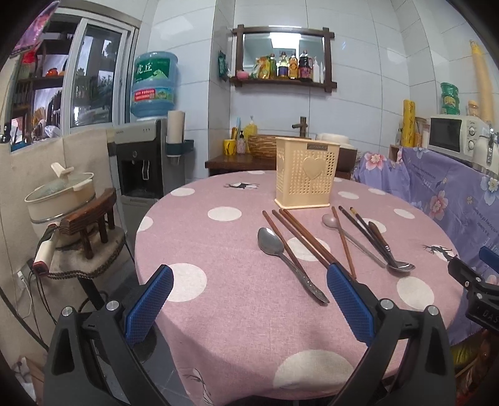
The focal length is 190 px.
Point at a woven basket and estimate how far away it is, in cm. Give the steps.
Pixel: (262, 146)
Edges: (261, 134), (261, 158)
Apparent span = 158 − 134 = 24 px
Actual span ≈ 12.9 cm
Depth = focal length × actual span ÷ apparent span = 190 × 12.9 ÷ 24 = 102.1 cm
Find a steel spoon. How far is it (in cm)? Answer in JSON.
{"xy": [271, 244], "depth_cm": 27.4}
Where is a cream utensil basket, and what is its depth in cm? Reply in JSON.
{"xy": [305, 162], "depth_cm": 38.6}
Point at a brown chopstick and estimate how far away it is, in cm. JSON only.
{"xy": [286, 224], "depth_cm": 34.8}
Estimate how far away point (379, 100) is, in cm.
103.8
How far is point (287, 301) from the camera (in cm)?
19.0
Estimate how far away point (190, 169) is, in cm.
112.1
